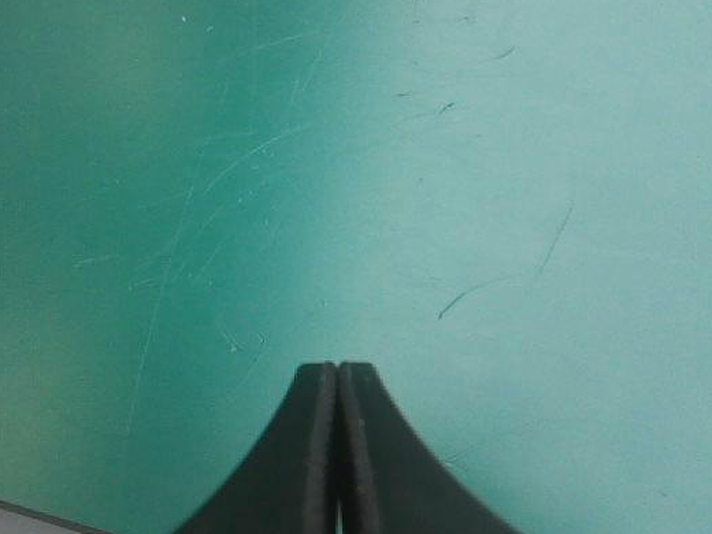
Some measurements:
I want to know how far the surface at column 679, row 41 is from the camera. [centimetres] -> 26.4 centimetres.
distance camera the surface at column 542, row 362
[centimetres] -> 23.8 centimetres.
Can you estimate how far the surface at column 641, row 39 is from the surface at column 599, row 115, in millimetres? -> 37 millimetres.
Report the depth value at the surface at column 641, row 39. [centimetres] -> 26.6 centimetres.
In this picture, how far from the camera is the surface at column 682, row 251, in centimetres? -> 24.3 centimetres.
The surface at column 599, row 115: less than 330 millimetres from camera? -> Yes.
